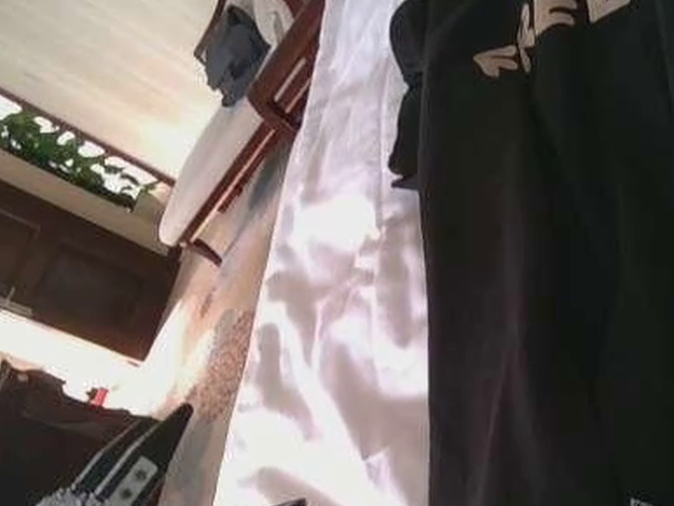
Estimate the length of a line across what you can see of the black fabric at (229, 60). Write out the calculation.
Physical size ~ 38.6 cm
Edges: (214, 87), (252, 21)
Apparent size = sqrt((252 - 214)**2 + (87 - 21)**2) = 76 px
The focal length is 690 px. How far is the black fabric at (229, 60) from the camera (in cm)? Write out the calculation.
Depth = focal length * physical size / apparent size = 690 * 38.6 / 76 = 350.4 cm
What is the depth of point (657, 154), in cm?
34.3
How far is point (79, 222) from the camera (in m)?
4.935
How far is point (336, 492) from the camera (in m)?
0.462
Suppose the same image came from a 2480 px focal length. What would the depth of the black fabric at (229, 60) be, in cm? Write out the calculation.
Depth = focal length * physical size / apparent size = 2480 * 38.6 / 76 = 1259.6 cm
